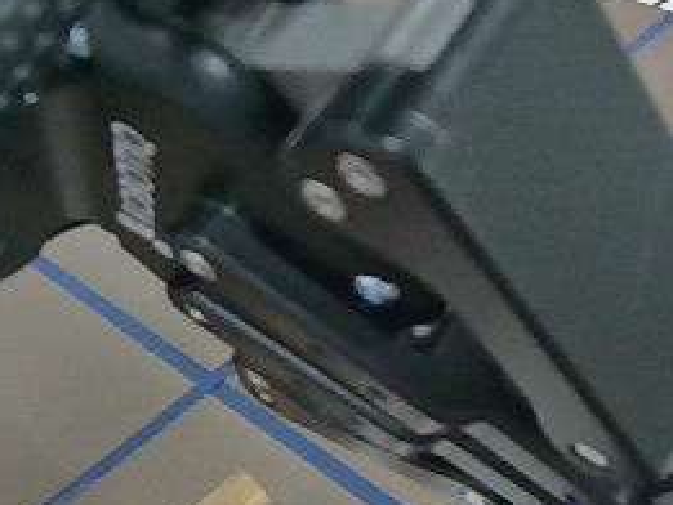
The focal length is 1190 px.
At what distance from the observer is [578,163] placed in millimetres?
120

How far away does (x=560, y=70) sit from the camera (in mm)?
116

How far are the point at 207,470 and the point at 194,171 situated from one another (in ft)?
1.420

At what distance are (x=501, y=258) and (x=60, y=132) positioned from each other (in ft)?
0.202

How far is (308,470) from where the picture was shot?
54.8 cm

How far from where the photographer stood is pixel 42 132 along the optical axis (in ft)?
0.488

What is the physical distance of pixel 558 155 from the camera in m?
0.118

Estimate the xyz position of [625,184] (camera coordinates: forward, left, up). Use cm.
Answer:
(12.4, -3.0, 0.7)

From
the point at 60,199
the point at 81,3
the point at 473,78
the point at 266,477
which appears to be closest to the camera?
the point at 473,78

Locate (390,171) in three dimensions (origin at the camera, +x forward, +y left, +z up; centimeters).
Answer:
(11.2, -0.5, 0.7)

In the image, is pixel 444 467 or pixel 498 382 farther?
pixel 444 467

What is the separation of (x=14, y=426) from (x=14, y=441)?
0.011m

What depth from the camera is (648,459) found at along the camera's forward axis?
136 millimetres

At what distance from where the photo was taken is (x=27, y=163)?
152 millimetres

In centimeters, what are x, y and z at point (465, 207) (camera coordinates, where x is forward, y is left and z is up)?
(11.3, -1.2, 0.4)

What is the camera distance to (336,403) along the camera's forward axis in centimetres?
17.9

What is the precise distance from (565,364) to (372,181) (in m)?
0.030

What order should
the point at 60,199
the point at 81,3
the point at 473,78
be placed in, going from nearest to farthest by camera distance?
the point at 473,78
the point at 81,3
the point at 60,199

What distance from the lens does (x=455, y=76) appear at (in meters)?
0.111

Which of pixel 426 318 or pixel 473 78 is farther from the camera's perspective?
pixel 426 318

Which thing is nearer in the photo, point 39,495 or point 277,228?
point 277,228

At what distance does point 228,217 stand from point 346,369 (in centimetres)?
2.7

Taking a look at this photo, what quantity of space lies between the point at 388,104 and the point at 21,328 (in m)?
0.588
